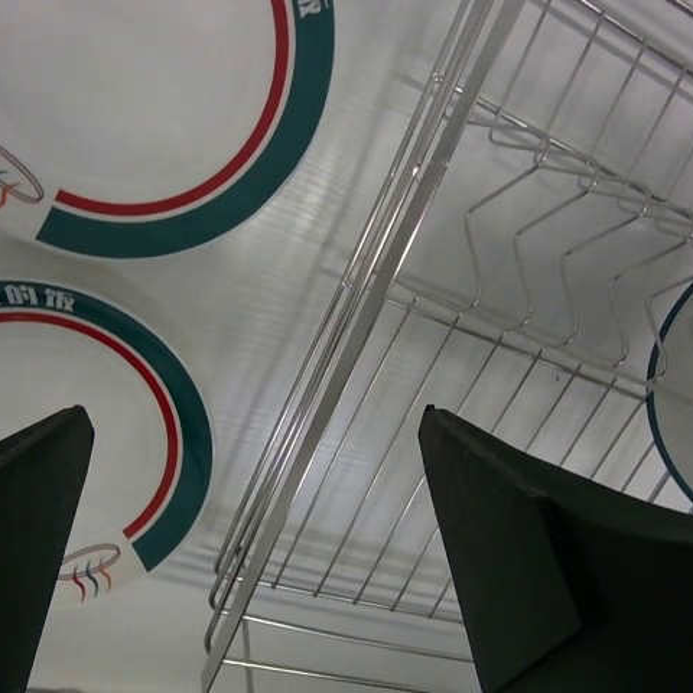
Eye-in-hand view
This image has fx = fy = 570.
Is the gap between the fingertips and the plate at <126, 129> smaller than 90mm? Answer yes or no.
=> No.
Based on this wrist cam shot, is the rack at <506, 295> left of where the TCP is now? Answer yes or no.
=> No.
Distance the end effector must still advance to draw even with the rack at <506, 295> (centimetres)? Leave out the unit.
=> 16.1
